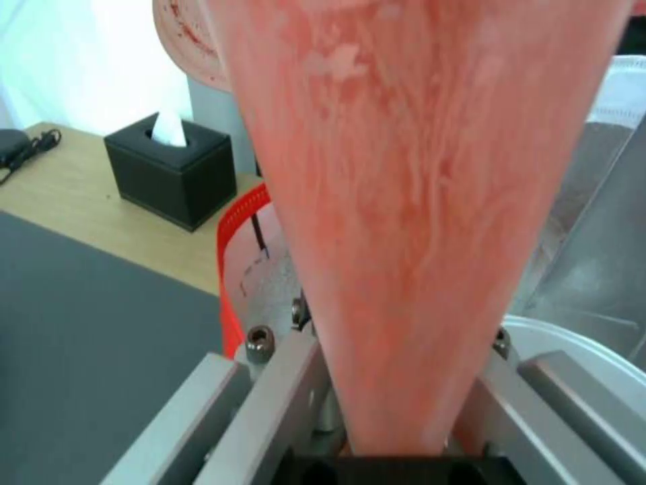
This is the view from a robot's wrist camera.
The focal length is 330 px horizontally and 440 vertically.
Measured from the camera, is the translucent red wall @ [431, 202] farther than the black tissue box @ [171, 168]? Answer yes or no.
no
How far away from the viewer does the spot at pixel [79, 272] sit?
503 millimeters
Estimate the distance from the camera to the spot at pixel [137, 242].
554 millimeters
